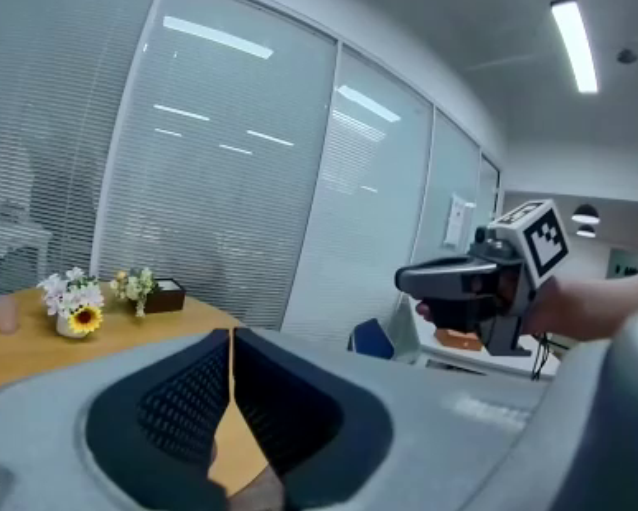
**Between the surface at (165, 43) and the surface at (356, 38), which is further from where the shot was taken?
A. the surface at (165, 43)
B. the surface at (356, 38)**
B. the surface at (356, 38)

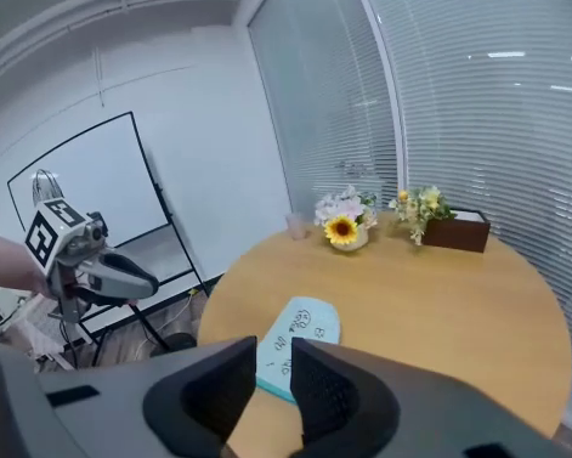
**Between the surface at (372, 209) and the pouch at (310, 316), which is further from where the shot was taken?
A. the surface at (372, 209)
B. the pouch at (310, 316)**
A. the surface at (372, 209)

